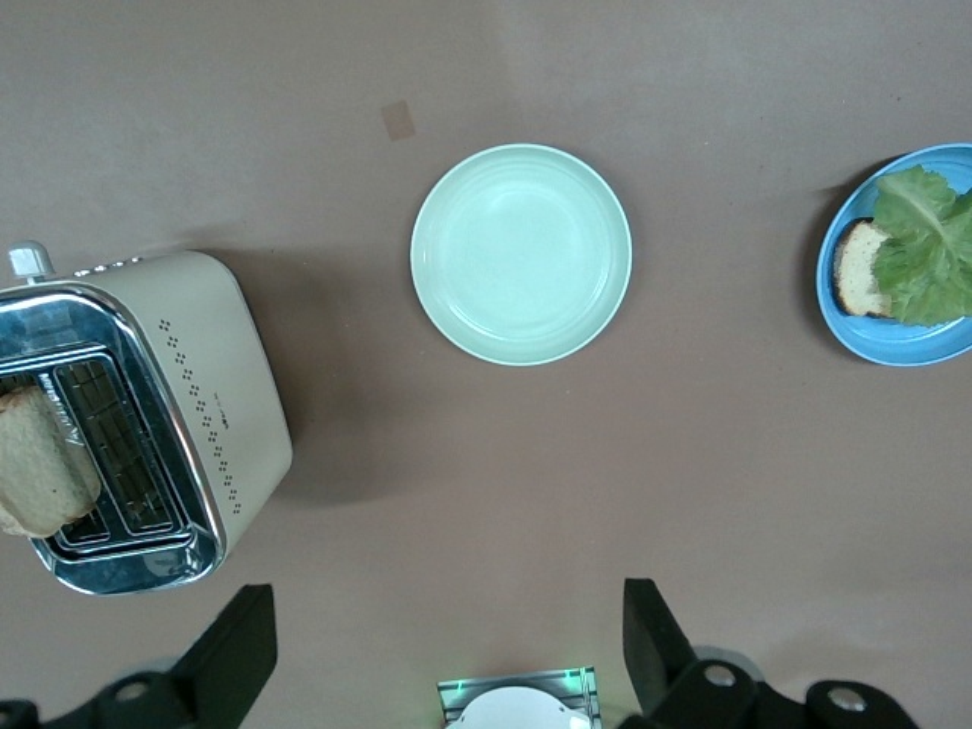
Okay, the toaster located at (143,350) versus the lettuce leaf located at (922,265): which one's closer to the camera?
The toaster is closer to the camera.
Set the gripper width for the pale mint-green plate located at (521,236): how wide is it? A rough figure will do.
Looks like 20 centimeters.
